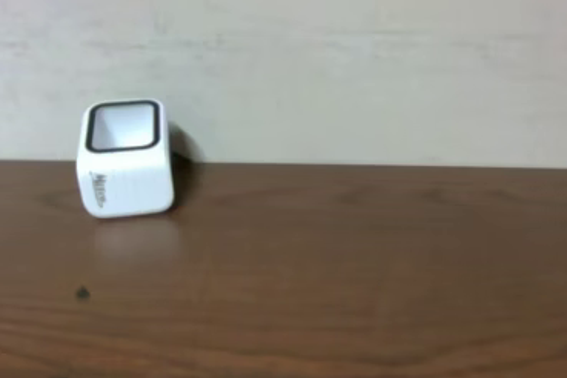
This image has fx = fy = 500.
The breadth of the white barcode scanner near (x=122, y=154) is about 0.08 meters.
